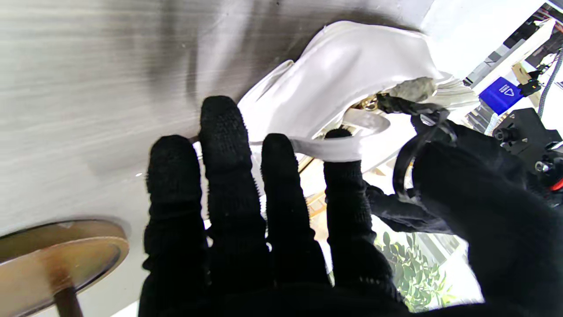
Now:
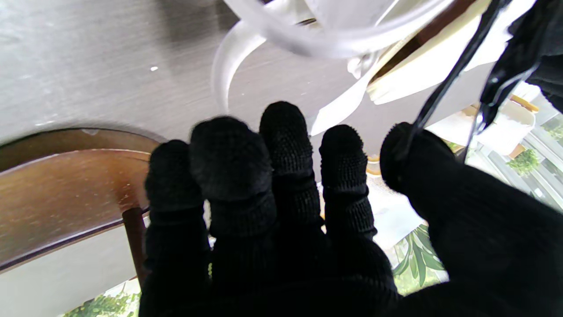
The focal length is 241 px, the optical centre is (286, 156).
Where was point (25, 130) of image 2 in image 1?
[8, 230]
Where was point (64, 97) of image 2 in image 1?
[58, 202]
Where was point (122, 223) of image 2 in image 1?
[53, 303]
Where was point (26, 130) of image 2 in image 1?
[9, 230]
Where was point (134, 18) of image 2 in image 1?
[137, 150]
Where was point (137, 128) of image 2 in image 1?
[104, 215]
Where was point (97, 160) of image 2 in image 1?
[66, 248]
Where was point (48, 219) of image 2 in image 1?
out of view
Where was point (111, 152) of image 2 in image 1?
[81, 241]
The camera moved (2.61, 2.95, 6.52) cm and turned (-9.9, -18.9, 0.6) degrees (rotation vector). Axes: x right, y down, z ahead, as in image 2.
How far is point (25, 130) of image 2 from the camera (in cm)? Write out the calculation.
In image 1: (8, 230)
Lens distortion: too large to triangulate
Estimated depth ≈ 12.0 cm
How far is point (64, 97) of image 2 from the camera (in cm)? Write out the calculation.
In image 1: (58, 202)
Lens distortion: small
With the camera's turn undone = (58, 202) rotated by (9.9, 18.9, -0.6) degrees = (178, 156)
Shift in x = 178 − 64 = 114 px
Pixels from centre = 178 − 286 = -108 px
Depth = (focal length × move right − pixels from centre × move ahead) ÷ shift = (241 × 2.61 − (-108) × 6.52) ÷ 114 = (629.01 − (-704.16)) ÷ 114 = 1333.17 ÷ 114 = 11.7 cm
